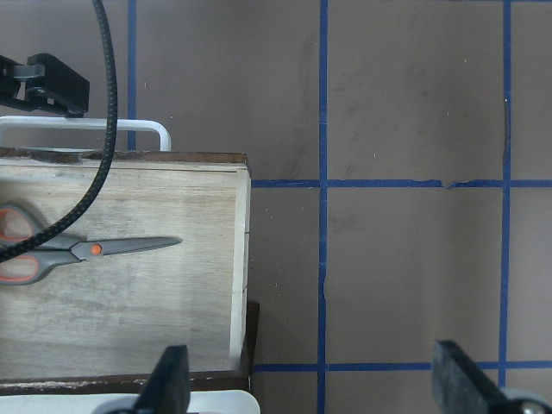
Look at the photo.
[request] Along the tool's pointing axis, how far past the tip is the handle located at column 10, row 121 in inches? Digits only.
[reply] 8.4
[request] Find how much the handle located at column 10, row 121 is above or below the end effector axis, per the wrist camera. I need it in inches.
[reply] up 4.5
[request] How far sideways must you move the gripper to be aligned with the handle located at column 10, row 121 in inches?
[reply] left 10.1
